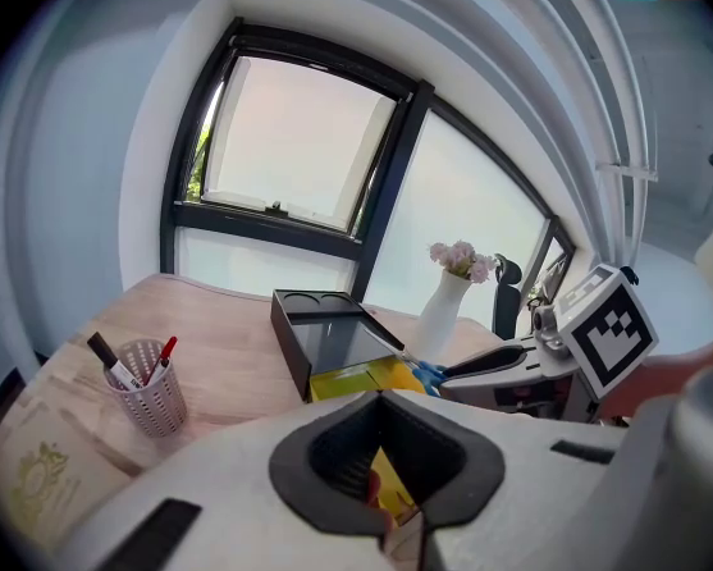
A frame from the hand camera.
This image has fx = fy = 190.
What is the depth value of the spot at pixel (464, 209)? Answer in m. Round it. 1.09
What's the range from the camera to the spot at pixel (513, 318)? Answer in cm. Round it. 97
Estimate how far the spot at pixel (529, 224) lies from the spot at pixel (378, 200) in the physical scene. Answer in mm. 1492
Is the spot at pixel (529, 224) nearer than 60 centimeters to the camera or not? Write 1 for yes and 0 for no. 0
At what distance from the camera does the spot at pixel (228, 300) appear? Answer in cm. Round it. 48
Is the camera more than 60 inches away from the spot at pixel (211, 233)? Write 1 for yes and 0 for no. 0
